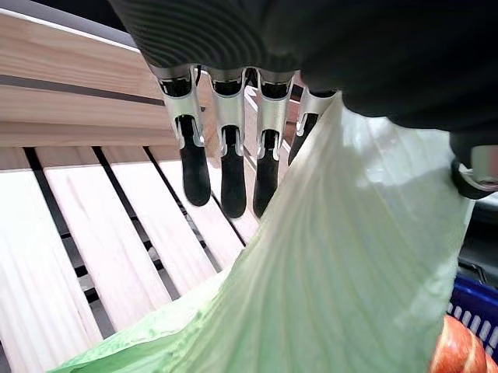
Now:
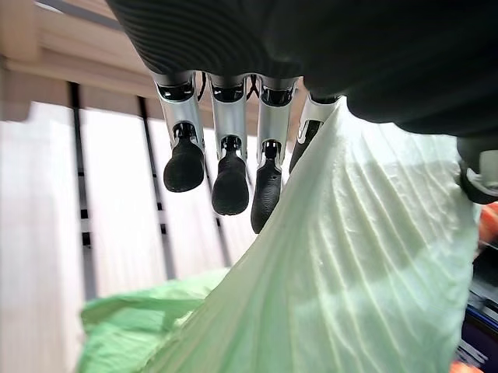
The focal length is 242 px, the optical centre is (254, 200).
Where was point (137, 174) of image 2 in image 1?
[43, 236]
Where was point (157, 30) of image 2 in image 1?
on the gripper
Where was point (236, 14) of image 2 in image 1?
on the gripper
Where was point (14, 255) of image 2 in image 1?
out of view
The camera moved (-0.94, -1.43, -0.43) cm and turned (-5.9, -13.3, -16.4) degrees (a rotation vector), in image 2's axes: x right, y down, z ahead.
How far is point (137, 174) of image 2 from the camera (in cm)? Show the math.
In image 1: (43, 236)
Lens distortion: small
Without the rotation = (43, 236) rotated by (5.9, 13.3, 16.4) degrees = (128, 163)
Disparity in y = 163 - 174 = -11 px
Pixels from centre = 163 - 200 = -37 px
Depth = (focal length × move down - pixels from centre × move ahead) / disparity = (242 × (-1.43) - (-37) × (-0.43)) / (-11) = (-346.06 - 15.91) / (-11) = -361.97 / (-11) = 32.9 cm
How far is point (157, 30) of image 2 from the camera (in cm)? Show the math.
In image 1: it moves with the camera, so can't triangulate
Estimated depth ≈ 6.6 cm
